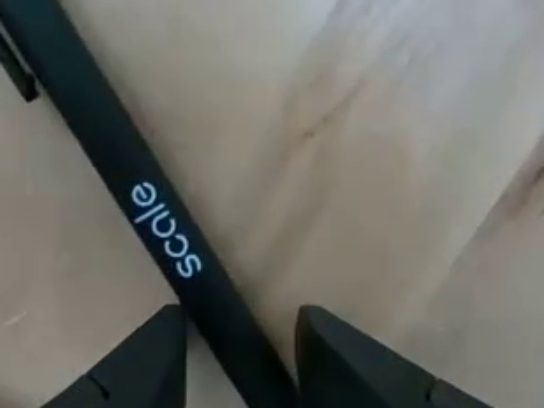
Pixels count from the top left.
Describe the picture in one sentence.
A black pen with "scale" printed on it in white lies diagonally on a pale, wood-look surface, with two dark gripper fingers at the bottom edge.
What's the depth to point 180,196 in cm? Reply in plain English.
The camera is 9.8 cm from point 180,196.
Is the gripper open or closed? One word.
Open
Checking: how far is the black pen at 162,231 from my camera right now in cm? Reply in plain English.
It's 9.6 cm away.
